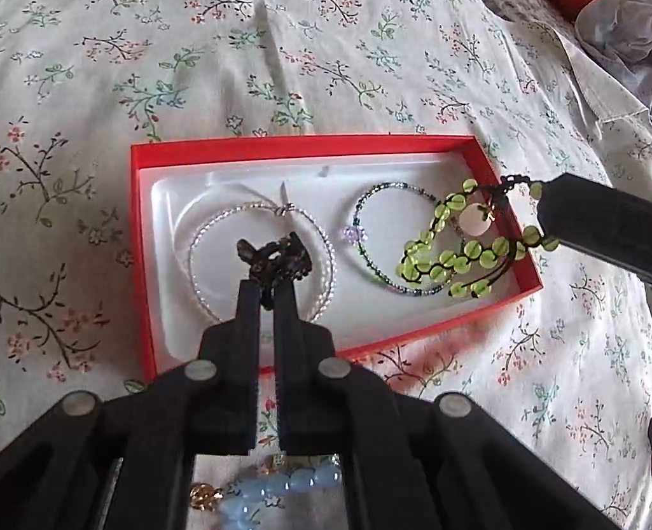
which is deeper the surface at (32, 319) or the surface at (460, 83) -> The surface at (460, 83).
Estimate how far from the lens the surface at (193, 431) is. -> 6.9 centimetres.
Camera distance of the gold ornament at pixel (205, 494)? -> 14.6 centimetres.
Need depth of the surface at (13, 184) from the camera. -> 15.0 centimetres.
